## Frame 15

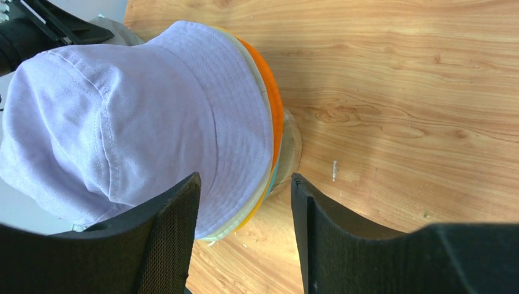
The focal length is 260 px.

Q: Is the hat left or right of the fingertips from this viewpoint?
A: left
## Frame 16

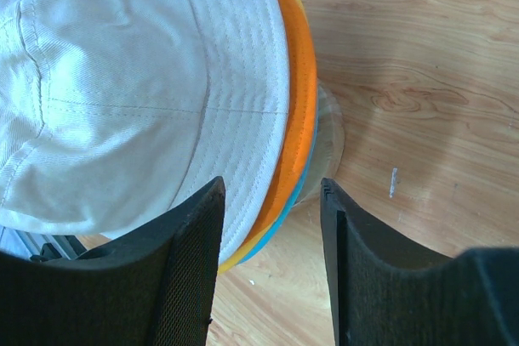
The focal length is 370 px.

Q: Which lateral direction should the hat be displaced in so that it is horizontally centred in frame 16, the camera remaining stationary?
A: right
